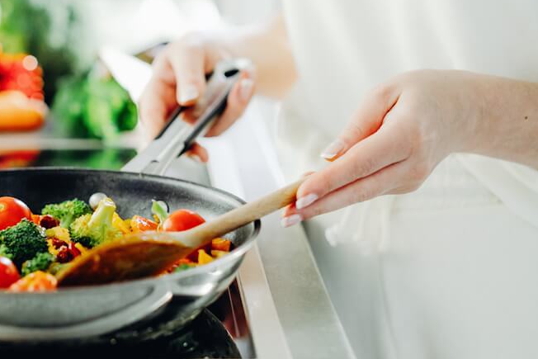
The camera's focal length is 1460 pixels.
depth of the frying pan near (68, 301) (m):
0.835
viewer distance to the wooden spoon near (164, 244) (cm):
89.3
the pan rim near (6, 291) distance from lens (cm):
82.8
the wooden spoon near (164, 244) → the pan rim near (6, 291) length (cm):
11.6
